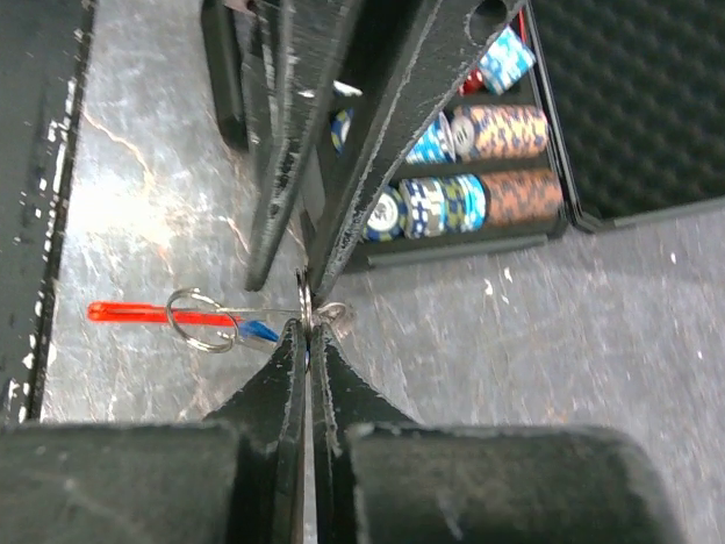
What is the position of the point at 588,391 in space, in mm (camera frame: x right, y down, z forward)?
(198, 105, 461)

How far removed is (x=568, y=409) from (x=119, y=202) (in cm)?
40.0

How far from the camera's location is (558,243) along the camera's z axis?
0.475 metres

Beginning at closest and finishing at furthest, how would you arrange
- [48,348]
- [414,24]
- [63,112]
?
[414,24] → [48,348] → [63,112]

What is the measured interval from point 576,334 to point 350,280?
0.221m

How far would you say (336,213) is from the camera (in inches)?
5.08

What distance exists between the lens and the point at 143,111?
1.134 ft

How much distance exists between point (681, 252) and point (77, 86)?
1.859 ft

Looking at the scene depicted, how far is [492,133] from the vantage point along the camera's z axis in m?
0.375

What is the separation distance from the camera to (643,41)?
16.74 inches

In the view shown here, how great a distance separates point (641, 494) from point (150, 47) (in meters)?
0.407

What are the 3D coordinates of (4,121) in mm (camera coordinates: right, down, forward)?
(-235, -99, 307)

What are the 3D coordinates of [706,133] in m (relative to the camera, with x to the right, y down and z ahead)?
(0.264, -0.107, 0.412)

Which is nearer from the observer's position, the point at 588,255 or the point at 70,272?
the point at 70,272

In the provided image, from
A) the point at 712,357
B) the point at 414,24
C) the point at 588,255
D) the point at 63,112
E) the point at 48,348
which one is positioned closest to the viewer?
the point at 414,24

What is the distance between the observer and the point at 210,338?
0.340m

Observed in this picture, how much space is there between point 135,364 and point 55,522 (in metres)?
0.321

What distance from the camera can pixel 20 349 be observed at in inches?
11.52

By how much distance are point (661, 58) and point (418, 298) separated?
0.271 metres

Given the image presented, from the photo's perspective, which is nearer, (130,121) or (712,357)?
(130,121)

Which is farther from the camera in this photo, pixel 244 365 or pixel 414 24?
pixel 244 365

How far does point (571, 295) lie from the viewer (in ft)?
1.543

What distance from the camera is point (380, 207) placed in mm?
349
